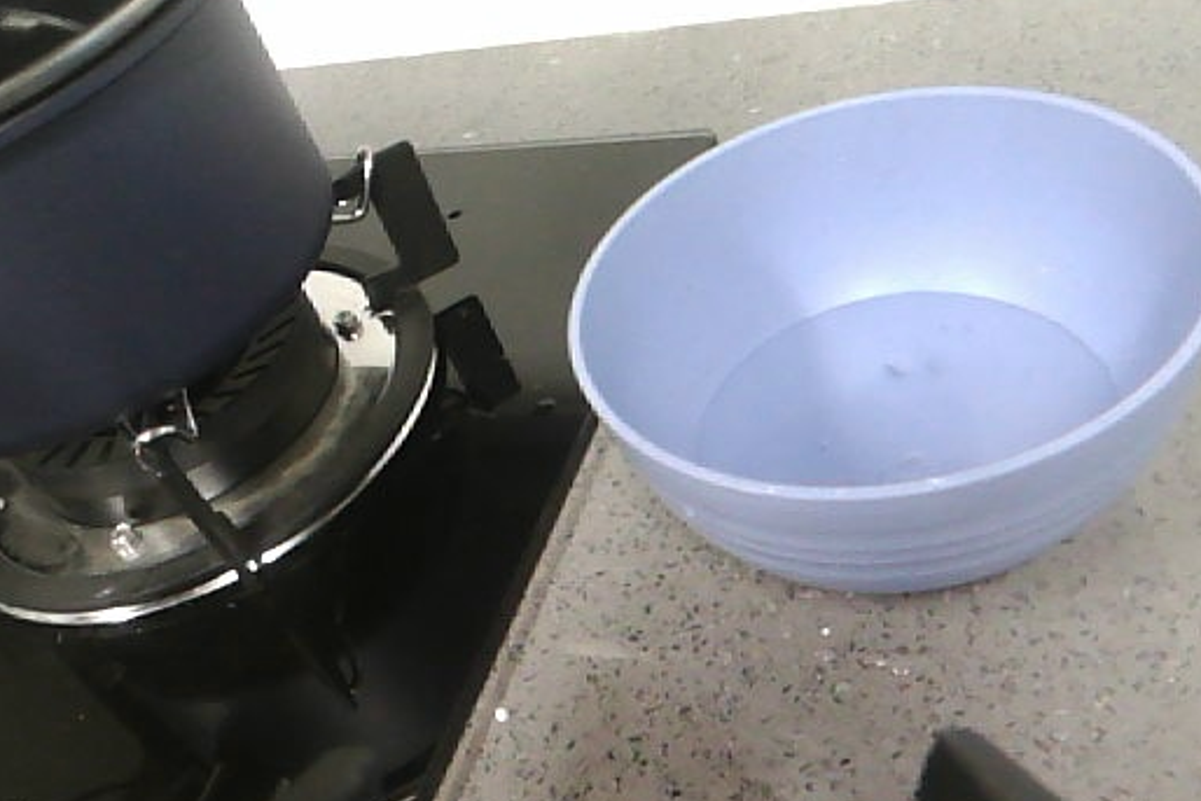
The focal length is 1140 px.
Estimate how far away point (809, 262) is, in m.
0.322
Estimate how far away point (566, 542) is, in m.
0.329
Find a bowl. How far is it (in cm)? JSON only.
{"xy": [891, 337], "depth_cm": 32.8}
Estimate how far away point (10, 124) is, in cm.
25.3
